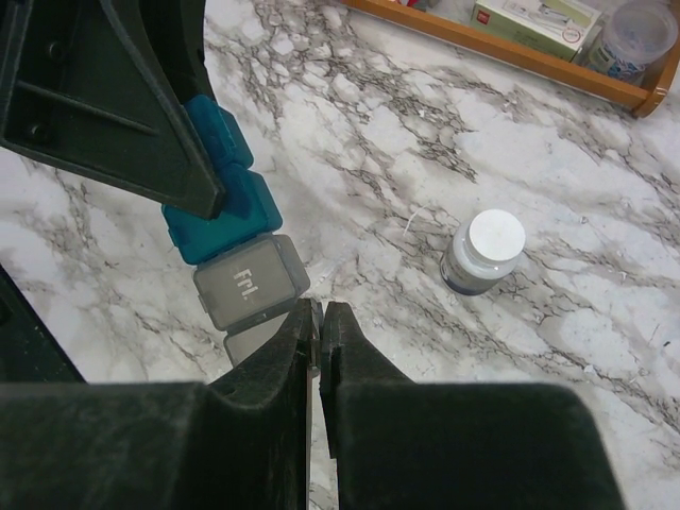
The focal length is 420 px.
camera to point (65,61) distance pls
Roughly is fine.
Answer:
0.15 metres
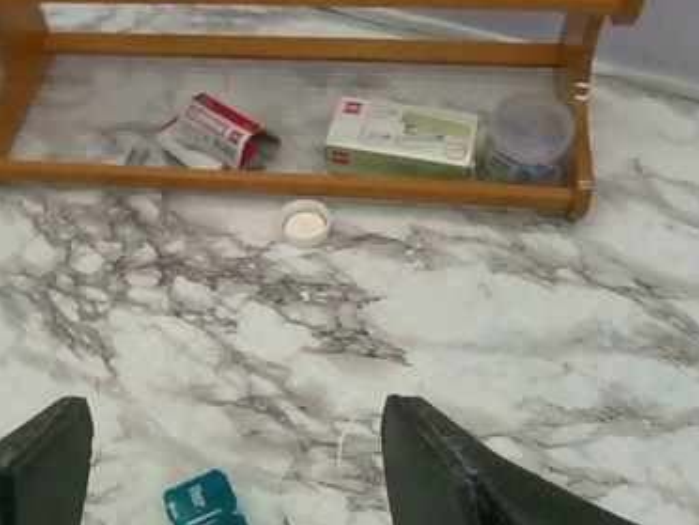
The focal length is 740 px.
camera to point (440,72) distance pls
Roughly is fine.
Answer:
0.68 metres
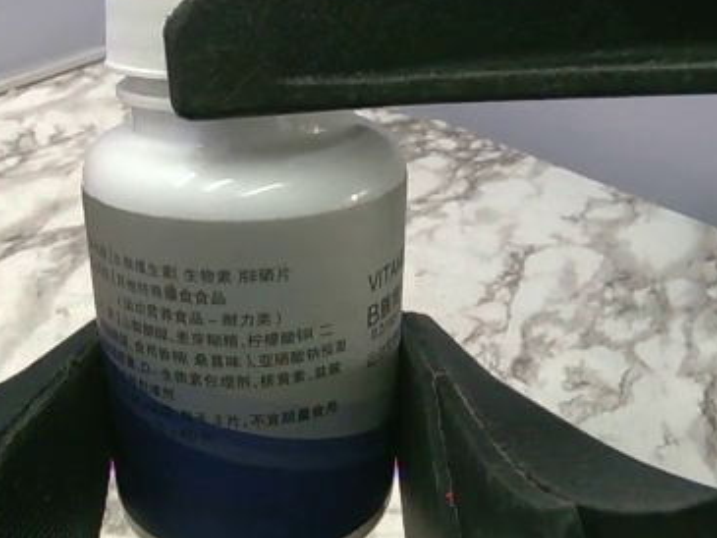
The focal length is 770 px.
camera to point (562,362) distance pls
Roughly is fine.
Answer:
0.53 metres
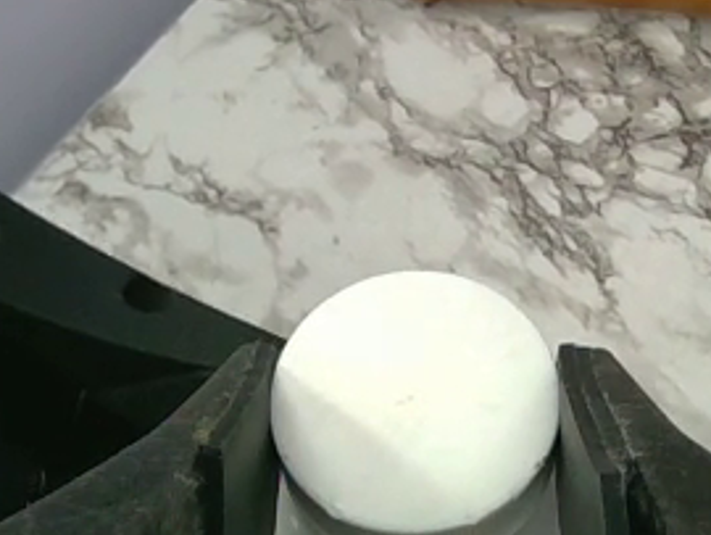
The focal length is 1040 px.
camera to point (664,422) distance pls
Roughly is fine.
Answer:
0.11 metres
